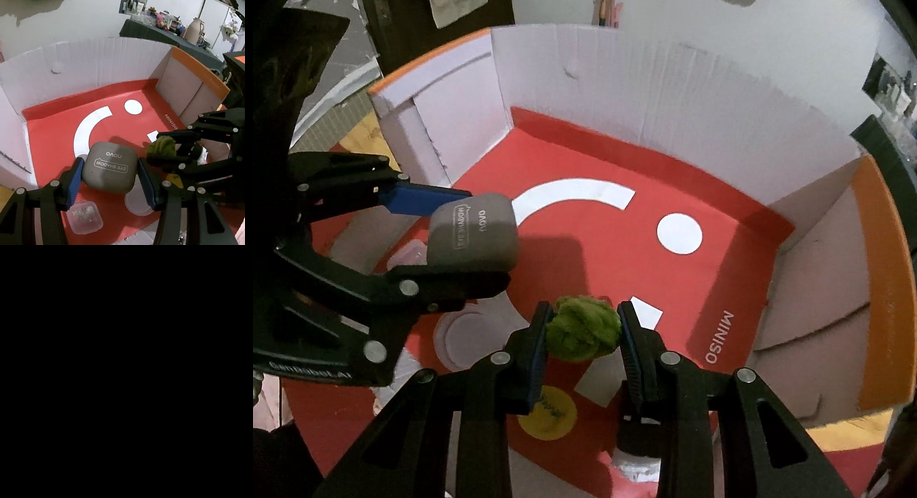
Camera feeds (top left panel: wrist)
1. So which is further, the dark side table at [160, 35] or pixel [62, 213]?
dark side table at [160, 35]
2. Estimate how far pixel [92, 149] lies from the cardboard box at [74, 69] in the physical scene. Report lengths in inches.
4.3
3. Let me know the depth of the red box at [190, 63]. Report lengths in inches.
6.7
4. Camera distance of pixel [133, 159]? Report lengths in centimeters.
11.2
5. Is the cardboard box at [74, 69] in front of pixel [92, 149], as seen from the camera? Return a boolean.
false
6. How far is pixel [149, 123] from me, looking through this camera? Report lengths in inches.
8.1
